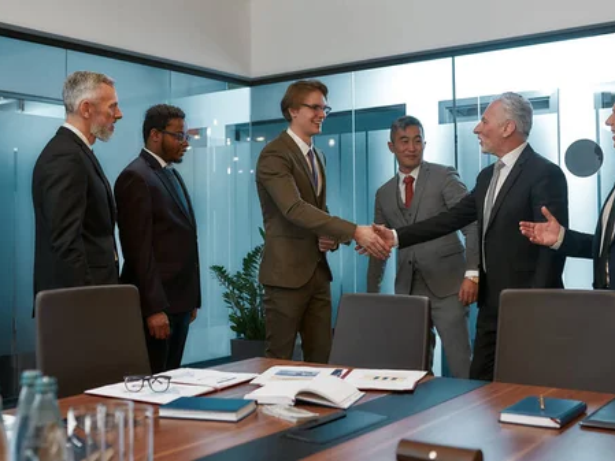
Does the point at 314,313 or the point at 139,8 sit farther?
the point at 139,8

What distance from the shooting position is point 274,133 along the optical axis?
6.33 metres

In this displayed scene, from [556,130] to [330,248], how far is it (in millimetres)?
1911

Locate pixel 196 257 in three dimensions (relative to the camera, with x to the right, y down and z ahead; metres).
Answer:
(-0.63, 0.16, 4.24)

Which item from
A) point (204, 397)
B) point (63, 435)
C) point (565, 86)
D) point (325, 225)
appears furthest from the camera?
point (565, 86)

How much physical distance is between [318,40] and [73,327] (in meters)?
3.93

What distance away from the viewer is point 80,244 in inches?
127

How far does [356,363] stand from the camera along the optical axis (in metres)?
2.98

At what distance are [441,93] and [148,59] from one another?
2.18 meters

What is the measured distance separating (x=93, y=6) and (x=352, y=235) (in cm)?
251

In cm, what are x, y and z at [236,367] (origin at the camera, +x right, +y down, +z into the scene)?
(-26, 50, 272)

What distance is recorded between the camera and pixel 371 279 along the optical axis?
196 inches

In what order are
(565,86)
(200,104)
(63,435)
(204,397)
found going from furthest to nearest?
(200,104) > (565,86) > (204,397) > (63,435)

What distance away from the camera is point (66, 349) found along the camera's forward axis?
257 centimetres

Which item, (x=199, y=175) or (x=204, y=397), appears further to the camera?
(x=199, y=175)

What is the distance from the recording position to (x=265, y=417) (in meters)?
1.96

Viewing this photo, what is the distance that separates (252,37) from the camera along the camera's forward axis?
6365mm

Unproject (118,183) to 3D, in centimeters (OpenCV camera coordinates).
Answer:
(-101, -25, 398)

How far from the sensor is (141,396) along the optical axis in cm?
219

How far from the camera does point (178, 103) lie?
5835 mm

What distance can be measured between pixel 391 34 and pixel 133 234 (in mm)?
2723

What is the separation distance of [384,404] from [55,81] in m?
3.62

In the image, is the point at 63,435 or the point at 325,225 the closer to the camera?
the point at 63,435
